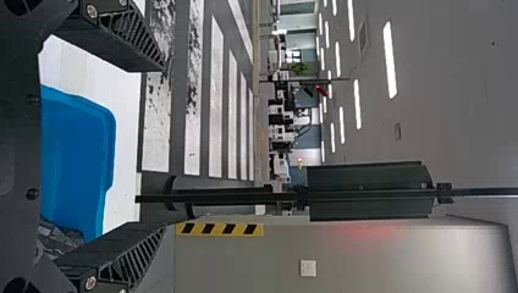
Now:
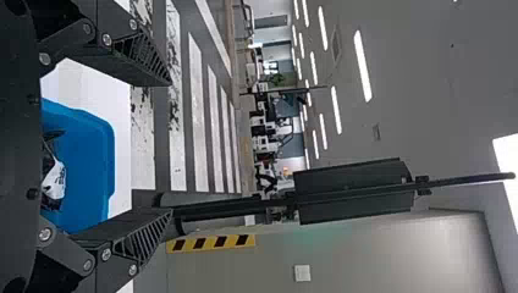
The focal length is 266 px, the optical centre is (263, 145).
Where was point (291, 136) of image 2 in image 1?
[308, 127]
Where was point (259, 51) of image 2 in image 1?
[283, 39]
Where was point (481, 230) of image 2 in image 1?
[504, 244]
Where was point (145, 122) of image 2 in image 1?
[163, 104]
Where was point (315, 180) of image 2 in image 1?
[330, 177]
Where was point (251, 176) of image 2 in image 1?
[264, 164]
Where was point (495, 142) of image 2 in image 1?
out of view
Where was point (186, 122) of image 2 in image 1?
[203, 107]
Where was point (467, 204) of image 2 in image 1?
[490, 215]
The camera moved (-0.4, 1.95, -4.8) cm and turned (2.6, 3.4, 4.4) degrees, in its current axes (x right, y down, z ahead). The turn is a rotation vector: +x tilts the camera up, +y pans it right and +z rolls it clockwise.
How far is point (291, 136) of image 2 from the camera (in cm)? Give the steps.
Same point in image 1: (308, 127)
Lens distortion: small
Without the rotation = (308, 127) rotated by (-2.6, -3.4, -4.4) degrees = (291, 136)
Disparity in x = 291 - 291 = 0 px, too small to triangulate
Depth ≈ 870.8 cm
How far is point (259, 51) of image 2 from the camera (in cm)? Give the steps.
Same point in image 1: (283, 39)
Lens distortion: small
Without the rotation = (283, 39) rotated by (-2.6, -3.4, -4.4) degrees = (259, 52)
Disparity in y = 52 - 51 = 1 px, too small to triangulate
Depth ≈ 878.8 cm
